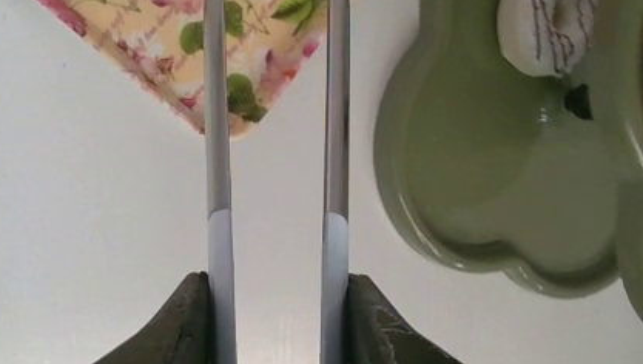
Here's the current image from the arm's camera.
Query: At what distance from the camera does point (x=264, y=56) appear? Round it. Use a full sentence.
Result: Point (x=264, y=56) appears at a camera distance of 35 cm.
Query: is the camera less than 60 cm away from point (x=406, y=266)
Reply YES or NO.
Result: YES
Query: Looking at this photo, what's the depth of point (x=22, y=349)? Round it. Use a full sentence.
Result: The depth of point (x=22, y=349) is 31 cm.
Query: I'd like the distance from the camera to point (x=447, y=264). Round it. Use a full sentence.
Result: The z-distance from the camera to point (x=447, y=264) is 42 cm.
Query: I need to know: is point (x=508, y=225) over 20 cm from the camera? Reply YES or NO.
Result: YES
